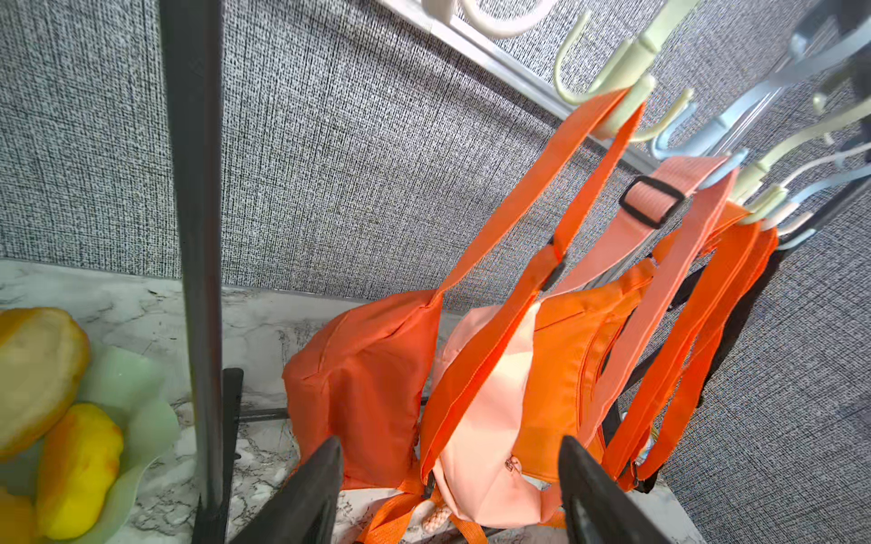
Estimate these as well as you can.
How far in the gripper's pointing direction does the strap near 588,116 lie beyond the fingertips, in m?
0.128 m
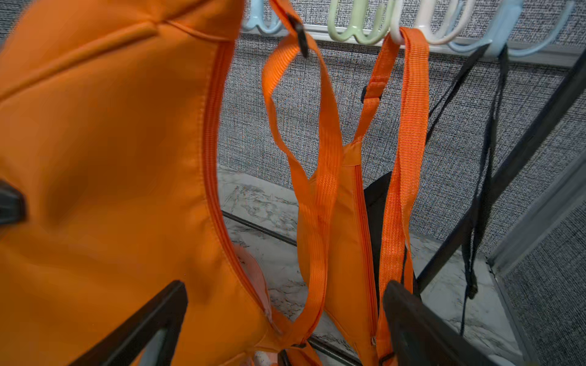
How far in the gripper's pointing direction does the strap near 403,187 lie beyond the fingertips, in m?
0.129 m
